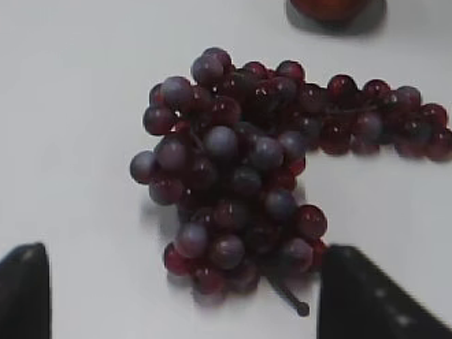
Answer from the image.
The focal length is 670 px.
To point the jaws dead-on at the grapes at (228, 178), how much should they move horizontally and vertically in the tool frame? right 2.5 cm / down 7.8 cm
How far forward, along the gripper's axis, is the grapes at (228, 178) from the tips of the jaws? roughly 20.9 cm
